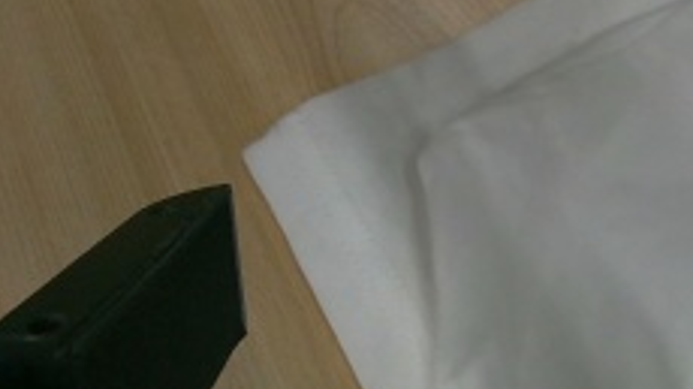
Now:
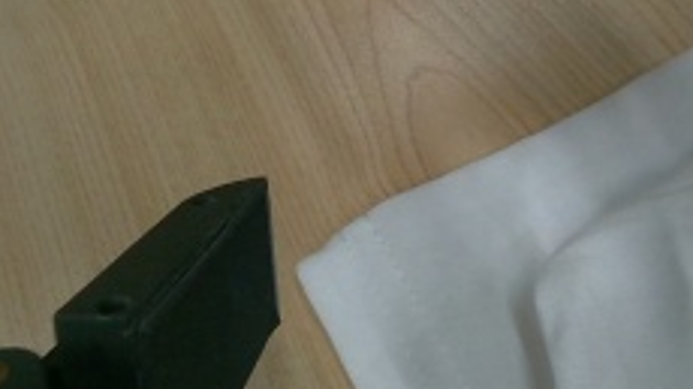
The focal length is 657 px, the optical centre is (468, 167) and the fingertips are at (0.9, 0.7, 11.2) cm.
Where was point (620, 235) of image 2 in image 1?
[491, 116]
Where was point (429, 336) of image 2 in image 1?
[341, 197]
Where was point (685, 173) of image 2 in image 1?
[550, 71]
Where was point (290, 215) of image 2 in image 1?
[239, 116]
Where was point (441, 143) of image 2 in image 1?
[359, 57]
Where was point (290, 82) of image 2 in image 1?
[240, 15]
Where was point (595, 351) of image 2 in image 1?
[464, 199]
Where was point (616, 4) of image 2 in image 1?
out of view
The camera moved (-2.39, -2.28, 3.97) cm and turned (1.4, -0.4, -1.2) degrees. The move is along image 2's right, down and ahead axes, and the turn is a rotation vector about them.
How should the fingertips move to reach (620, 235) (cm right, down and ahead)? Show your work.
In image 1: (491, 116)
Lens distortion: small
Corrected for the turn = (491, 116) rotated by (-1.4, 0.4, 1.2) degrees = (496, 133)
Shift in x = 496 - 620 = -124 px
Pixels from centre = 496 - 468 = 28 px
Depth = (focal length × move right - pixels from centre × move ahead) / shift = (657 × (-2.39) - 28 × 3.97) / (-124) = (-1570.23 - 111.16) / (-124) = -1681.39 / (-124) = 13.6 cm
Right of the camera = (x - centre x) × depth / focal length = (620 - 468) × 13.6 / 657 = 3.1 cm
Down from the camera = (y - centre y) × depth / focal length = (235 - 167) × 13.6 / 657 = 1.4 cm
Offset = (right, down, depth) - fingertips = (3.1, 1.4, 13.6) - (0.9, 0.7, 11.2) = (2.2, 0.7, 2.4) cm
Between the fingers? no
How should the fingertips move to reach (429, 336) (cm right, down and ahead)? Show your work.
In image 1: (341, 197)
Lens distortion: small
Corrected for the turn = (341, 197) rotated by (-1.4, 0.4, 1.2) degrees = (345, 210)
Shift in y = 210 - 336 = -126 px
Pixels from centre = 210 - 167 = 43 px
Depth = (focal length × move down - pixels from centre × move ahead) / shift = (657 × (-2.28) - 43 × 3.97) / (-126) = (-1497.96 - 170.71) / (-126) = -1668.67 / (-126) = 13.2 cm
Right of the camera = (x - centre x) × depth / focal length = (429 - 468) × 13.2 / 657 = -0.8 cm
Down from the camera = (y - centre y) × depth / focal length = (336 - 167) × 13.2 / 657 = 3.4 cm
Offset = (right, down, depth) - fingertips = (-0.8, 3.4, 13.2) - (0.9, 0.7, 11.2) = (-1.7, 2.7, 2.0) cm
Between the fingers? no
